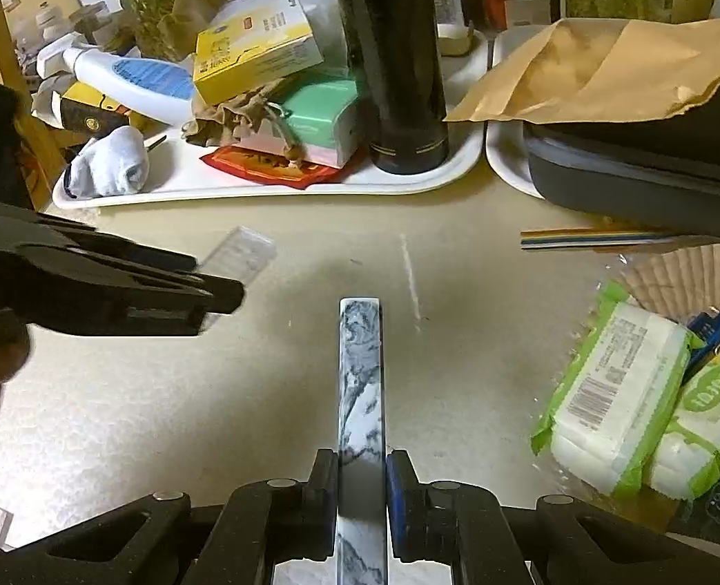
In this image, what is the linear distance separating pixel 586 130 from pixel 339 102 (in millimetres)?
183

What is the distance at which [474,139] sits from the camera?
0.39 m

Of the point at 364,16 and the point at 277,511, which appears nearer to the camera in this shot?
the point at 277,511

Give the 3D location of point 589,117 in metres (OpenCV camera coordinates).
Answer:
(0.110, -0.087, 0.224)

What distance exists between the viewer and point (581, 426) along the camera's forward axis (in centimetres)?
21.1

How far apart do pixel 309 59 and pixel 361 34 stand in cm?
6.5

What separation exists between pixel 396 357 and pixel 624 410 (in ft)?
0.44

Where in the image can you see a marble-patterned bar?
(362,385)

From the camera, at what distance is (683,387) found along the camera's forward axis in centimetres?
22.3

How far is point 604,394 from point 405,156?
23.4 cm

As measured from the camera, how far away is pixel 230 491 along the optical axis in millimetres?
264

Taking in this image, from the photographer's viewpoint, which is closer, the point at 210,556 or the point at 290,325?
the point at 210,556

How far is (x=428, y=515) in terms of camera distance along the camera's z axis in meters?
0.10

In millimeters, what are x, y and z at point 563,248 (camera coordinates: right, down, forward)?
(135, -31, 325)

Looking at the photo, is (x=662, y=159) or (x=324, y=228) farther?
(x=324, y=228)

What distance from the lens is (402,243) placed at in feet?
1.16

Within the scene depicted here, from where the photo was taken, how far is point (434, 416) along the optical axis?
0.27 m

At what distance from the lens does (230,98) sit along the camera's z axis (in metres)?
0.38
